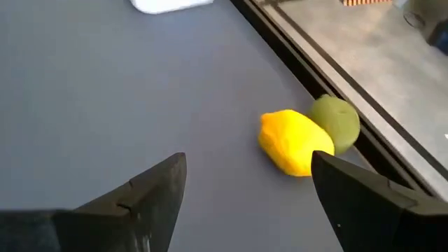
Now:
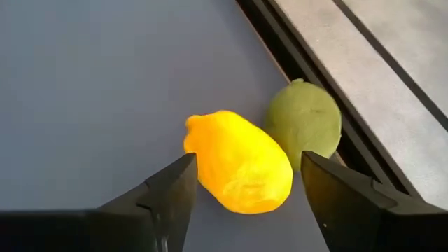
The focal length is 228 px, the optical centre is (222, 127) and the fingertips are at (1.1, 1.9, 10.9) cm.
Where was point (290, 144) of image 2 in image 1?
[329, 131]
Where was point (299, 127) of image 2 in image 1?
[333, 122]
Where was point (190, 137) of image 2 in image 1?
[266, 125]
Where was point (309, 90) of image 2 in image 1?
[336, 100]
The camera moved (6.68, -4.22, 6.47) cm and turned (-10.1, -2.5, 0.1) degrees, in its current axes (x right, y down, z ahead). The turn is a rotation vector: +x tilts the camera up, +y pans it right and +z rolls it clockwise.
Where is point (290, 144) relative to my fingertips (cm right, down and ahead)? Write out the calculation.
In image 1: (329, 131)
Lens distortion: small
Corrected for the turn = (329, 131) rotated by (10.1, 2.5, -0.1) degrees = (343, 90)
Disparity in y = 90 - 144 = -54 px
Pixels from centre = 90 - 127 = -37 px
Depth = (focal length * move down - pixels from centre * move ahead) / disparity = (228 * (-4.22) - (-37) * 6.47) / (-54) = (-962.16 - (-239.39)) / (-54) = -722.77 / (-54) = 13.4 cm
Right of the camera = (x - centre x) * depth / focal length = (290 - 222) * 13.4 / 228 = 4.0 cm
Down from the camera = (y - centre y) * depth / focal length = (144 - 127) * 13.4 / 228 = 1.0 cm
From the fingertips = (right, down, depth) - fingertips = (4.0, 1.0, 13.4) - (1.1, 1.9, 10.9) = (2.9, -0.9, 2.5) cm
If I closed now, would that point be between the fingertips? no
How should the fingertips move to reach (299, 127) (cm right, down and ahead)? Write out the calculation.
In image 1: (333, 122)
Lens distortion: small
Corrected for the turn = (333, 122) rotated by (10.1, 2.5, -0.1) degrees = (348, 80)
Disparity in x = 348 - 299 = 49 px
Pixels from centre = 348 - 222 = 126 px
Depth = (focal length * move right - pixels from centre * move ahead) / disparity = (228 * 6.68 - 126 * 6.47) / 49 = (1523.04 - 815.22) / 49 = 707.82 / 49 = 14.4 cm
Right of the camera = (x - centre x) * depth / focal length = (299 - 222) * 14.4 / 228 = 4.9 cm
Down from the camera = (y - centre y) * depth / focal length = (127 - 127) * 14.4 / 228 = 0.0 cm
From the fingertips = (right, down, depth) - fingertips = (4.9, 0.0, 14.4) - (1.1, 1.9, 10.9) = (3.8, -1.9, 3.5) cm
If I closed now, would that point be between the fingertips? no
